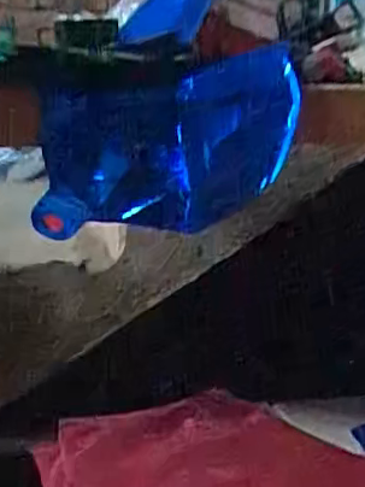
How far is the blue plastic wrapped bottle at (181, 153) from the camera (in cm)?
54.9
